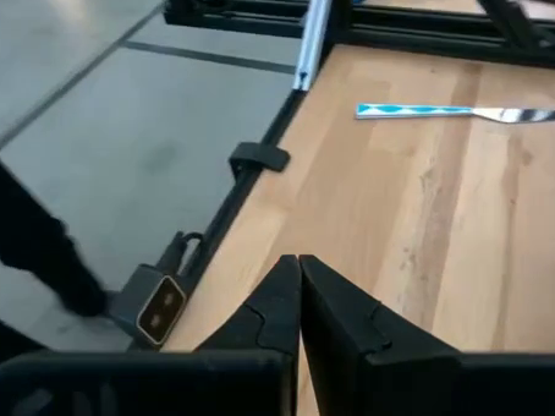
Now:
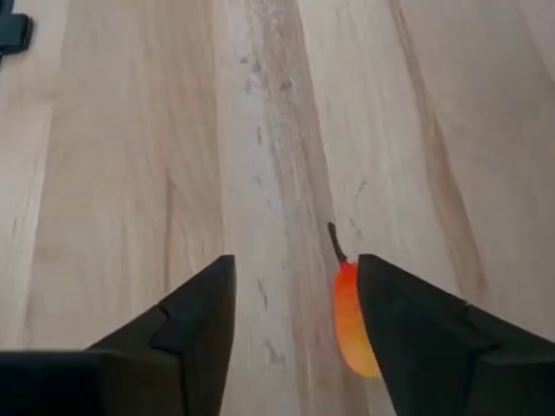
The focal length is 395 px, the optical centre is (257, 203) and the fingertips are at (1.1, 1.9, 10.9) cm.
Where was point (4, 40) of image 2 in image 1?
[270, 163]
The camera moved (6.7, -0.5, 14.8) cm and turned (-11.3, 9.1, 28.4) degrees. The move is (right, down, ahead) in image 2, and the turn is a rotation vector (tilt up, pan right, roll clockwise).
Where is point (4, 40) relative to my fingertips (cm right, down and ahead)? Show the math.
Same point in image 1: (270, 163)
Lens distortion: small
Corrected for the turn = (270, 163) rotated by (11.3, -9.1, -28.4) degrees = (167, 98)
Shift in x = 167 - 4 = 163 px
Pixels from centre = 167 - 257 = -90 px
Depth = (focal length * move right - pixels from centre * move ahead) / shift = (395 * 6.7 - (-90) * 14.8) / 163 = (2646.5 - (-1332)) / 163 = 3978.5 / 163 = 24.4 cm
Right of the camera ≈ -15.8 cm
Down from the camera ≈ -10.1 cm
From the fingertips = (right, down, depth) - fingertips = (-15.8, -10.1, 24.4) - (1.1, 1.9, 10.9) = (-16.9, -12.0, 13.5) cm
Between the fingers? no
